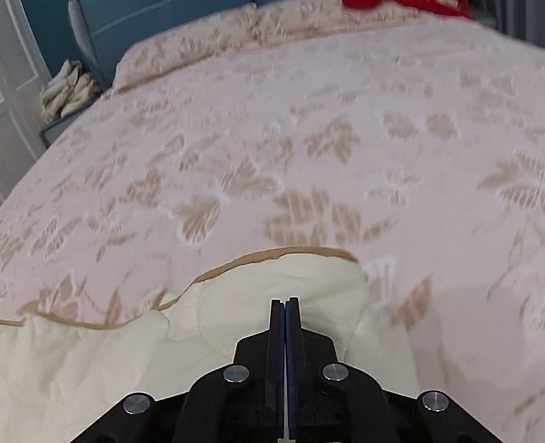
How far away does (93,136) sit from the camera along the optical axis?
0.835 m

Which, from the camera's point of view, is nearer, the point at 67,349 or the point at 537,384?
the point at 537,384

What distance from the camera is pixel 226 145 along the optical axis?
19.91 inches

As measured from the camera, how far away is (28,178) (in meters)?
0.772

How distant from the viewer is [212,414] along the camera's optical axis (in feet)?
0.200

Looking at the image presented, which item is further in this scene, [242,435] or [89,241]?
[89,241]

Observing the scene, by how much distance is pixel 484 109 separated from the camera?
0.418m

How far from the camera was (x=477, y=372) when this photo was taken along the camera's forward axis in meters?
0.166

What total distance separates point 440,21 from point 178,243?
1319 millimetres

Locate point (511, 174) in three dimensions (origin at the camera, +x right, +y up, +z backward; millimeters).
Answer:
(280, 58, -296)

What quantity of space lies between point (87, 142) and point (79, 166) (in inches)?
7.16

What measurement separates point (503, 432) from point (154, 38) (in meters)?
1.598

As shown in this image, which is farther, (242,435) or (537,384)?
(537,384)

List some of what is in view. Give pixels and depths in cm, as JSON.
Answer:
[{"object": "pillows", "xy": [231, 33], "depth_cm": 113.8}]

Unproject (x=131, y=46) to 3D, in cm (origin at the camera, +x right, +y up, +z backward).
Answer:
(-74.4, 91.5, -137.1)

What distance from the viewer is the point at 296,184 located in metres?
0.376

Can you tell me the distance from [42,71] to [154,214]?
6.752ft

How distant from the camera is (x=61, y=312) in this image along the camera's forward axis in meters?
0.319
